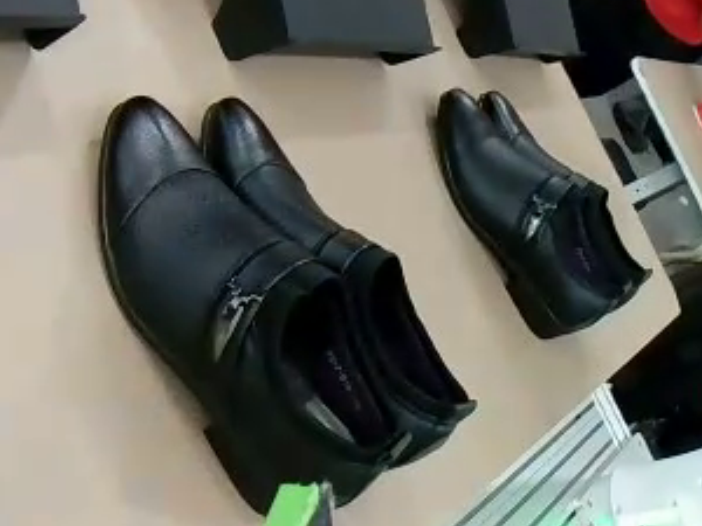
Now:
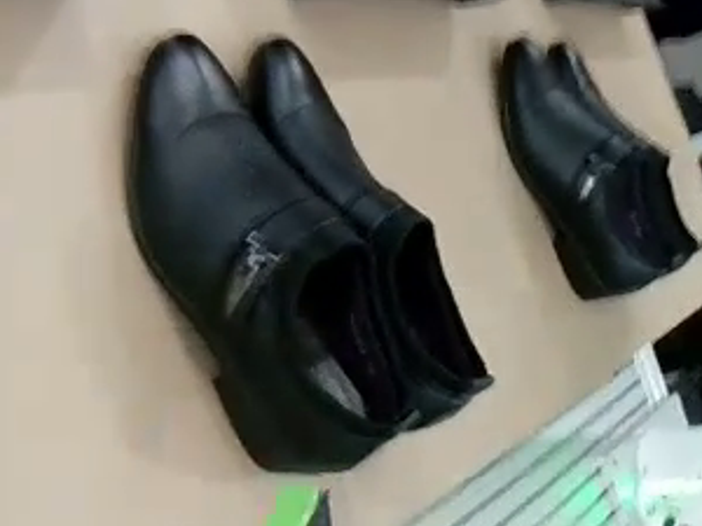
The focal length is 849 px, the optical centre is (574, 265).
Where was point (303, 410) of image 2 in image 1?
[294, 443]
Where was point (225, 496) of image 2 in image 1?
out of view
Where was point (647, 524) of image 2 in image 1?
out of view
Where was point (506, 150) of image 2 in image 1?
[451, 199]
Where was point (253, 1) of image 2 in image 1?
[201, 65]
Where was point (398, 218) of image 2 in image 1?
[367, 256]
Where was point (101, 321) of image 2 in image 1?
[88, 379]
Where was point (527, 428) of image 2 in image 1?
[506, 464]
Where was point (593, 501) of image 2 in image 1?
out of view
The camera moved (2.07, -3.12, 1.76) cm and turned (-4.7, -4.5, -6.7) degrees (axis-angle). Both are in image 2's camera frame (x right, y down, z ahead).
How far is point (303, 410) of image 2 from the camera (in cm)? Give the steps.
In image 1: (294, 443)
Lens distortion: too large to triangulate
Estimated depth ≈ 42.0 cm
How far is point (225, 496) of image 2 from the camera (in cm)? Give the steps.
In image 1: out of view, so can't triangulate
Estimated depth ≈ 43.9 cm
